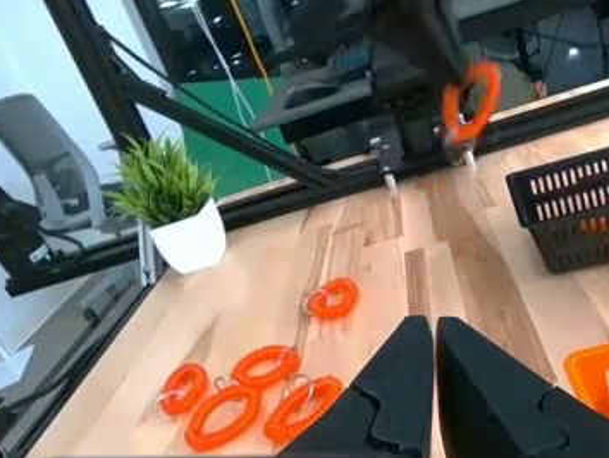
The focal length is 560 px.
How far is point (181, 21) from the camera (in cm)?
373.2
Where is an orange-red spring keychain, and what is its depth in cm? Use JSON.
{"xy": [332, 300], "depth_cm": 51.0}
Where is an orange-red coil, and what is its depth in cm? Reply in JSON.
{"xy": [202, 439], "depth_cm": 37.8}
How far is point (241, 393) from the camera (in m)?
0.409
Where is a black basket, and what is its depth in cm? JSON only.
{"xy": [596, 212], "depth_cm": 40.1}
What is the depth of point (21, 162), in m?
2.990
